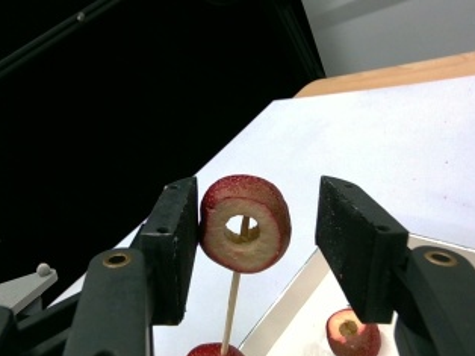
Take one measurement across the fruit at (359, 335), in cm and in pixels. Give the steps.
Real span ≈ 2.9 cm
Edges: (327, 335), (380, 335)
Span in the image = 380 - 327 = 53 px
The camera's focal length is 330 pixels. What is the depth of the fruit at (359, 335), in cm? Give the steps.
Depth = focal length × real span / span in the image = 330 × 2.9 / 53 = 18.1 cm
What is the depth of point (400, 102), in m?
0.378
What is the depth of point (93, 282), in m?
0.063
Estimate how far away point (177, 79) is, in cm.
128.3
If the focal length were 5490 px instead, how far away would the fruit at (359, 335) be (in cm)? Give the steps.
Depth = focal length × real span / span in the image = 5490 × 2.9 / 53 = 300.4 cm
